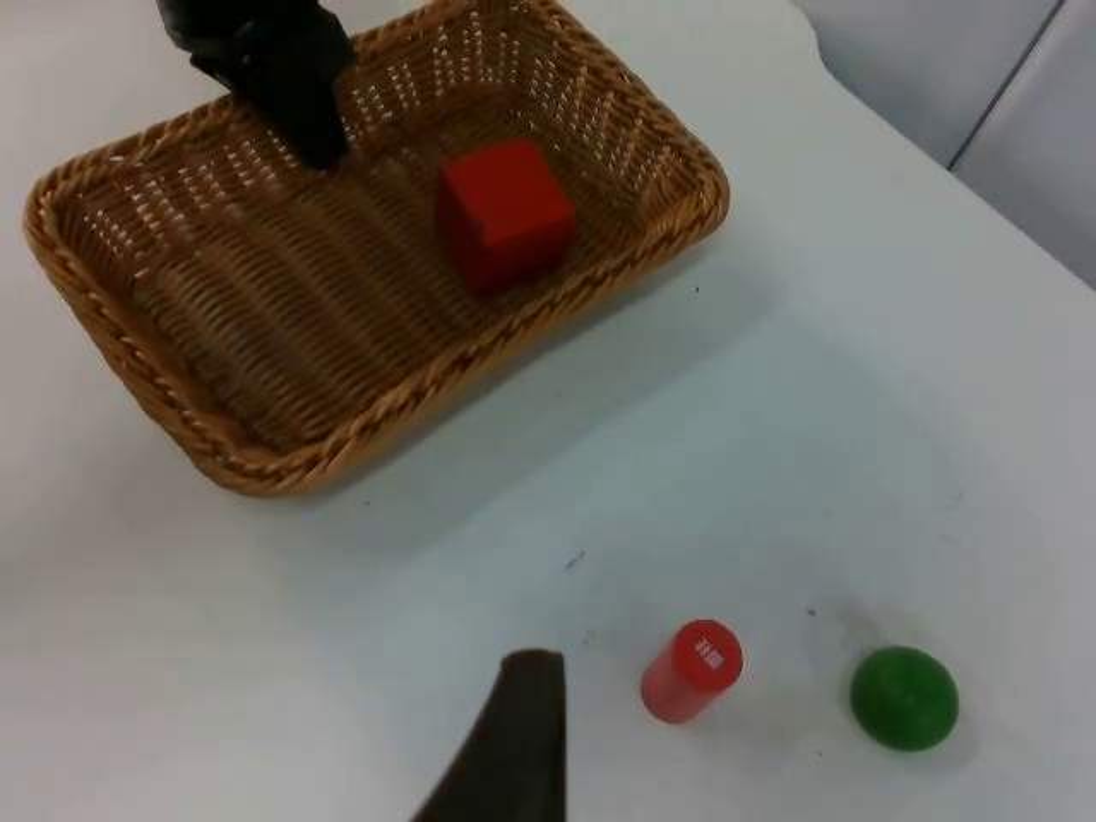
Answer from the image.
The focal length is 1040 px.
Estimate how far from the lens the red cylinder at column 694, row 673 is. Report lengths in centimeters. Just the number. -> 39.9
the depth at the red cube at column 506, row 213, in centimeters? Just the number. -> 48.1
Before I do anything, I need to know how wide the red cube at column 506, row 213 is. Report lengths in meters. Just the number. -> 0.064
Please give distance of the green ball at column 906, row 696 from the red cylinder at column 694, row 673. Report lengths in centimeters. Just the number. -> 9.7
